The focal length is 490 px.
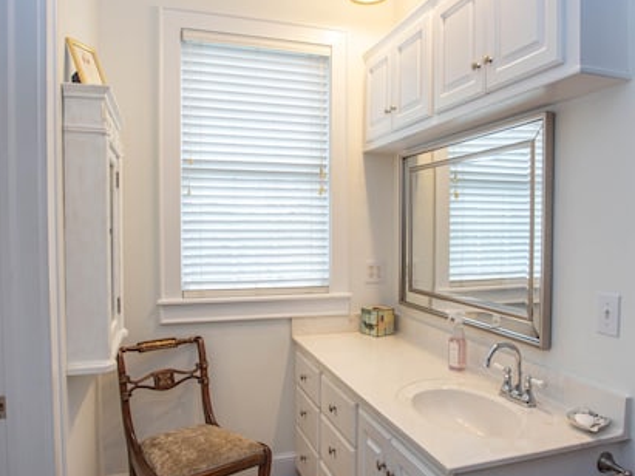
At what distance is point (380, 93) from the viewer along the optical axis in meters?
2.44

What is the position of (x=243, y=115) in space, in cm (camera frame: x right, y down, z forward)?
(-38, -64, 258)

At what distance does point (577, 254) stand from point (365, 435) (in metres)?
0.94

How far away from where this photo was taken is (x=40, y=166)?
1303 millimetres

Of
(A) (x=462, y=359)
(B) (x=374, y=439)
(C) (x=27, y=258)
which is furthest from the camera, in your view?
(A) (x=462, y=359)

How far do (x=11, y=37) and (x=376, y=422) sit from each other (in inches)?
60.1

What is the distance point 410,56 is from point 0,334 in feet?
5.94

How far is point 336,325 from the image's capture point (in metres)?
2.66

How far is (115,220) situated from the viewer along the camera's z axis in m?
1.94

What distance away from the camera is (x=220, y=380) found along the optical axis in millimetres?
2534

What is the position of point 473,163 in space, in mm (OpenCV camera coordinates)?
(652, -311, 2005)

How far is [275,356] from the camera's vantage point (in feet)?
8.56

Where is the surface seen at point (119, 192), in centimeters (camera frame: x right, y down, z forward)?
(-83, -19, 210)

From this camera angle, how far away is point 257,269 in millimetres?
2590

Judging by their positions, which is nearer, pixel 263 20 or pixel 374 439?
pixel 374 439

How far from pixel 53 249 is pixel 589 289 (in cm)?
157

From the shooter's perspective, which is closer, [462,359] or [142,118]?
[462,359]

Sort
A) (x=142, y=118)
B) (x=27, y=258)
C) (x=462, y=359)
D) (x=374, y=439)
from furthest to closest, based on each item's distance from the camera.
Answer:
1. (x=142, y=118)
2. (x=462, y=359)
3. (x=374, y=439)
4. (x=27, y=258)

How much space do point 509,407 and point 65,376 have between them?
4.62 ft

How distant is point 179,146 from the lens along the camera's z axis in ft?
8.08

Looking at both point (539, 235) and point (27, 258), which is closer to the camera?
point (27, 258)

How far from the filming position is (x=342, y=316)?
267 cm

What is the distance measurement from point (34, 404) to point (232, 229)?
137 cm
